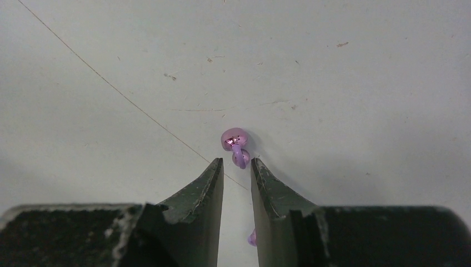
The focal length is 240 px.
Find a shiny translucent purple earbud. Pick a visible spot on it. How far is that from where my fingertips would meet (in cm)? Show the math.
Where the fingertips would meet: at (236, 162), depth ≈ 14.9 cm
Shiny translucent purple earbud: at (234, 138), depth ≈ 16.4 cm
Ahead = object depth - fingertip depth = 16.4 - 14.9 = 1.5 cm
Right of the fingertips ≈ -0.1 cm
Down from the fingertips ≈ -1.4 cm
Distance = √(ahead² + right² + down²) = √(1.5² + (-0.1)² + (-1.4)²) = 2.1 cm
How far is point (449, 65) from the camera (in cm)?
16.2
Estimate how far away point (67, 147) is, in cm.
16.0
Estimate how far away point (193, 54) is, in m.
0.144
